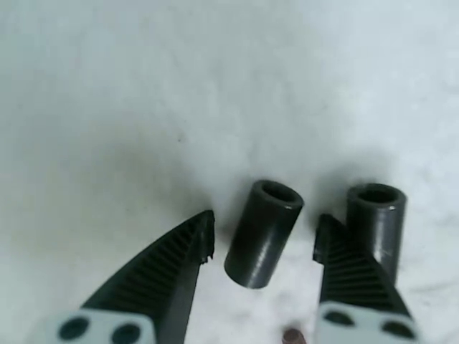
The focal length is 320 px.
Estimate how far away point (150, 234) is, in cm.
13.3
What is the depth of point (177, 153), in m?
0.117
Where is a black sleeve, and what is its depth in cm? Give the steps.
Pixel: (263, 248)
Endpoints: (239, 283), (282, 184)
Apparent size = sqrt((282 - 239)^2 + (283 - 184)^2) = 108 px
Real size: about 4.0 cm
Distance = focal length * real size / apparent size = 320 * 4.0 / 108 = 11.9 cm
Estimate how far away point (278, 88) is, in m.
0.106
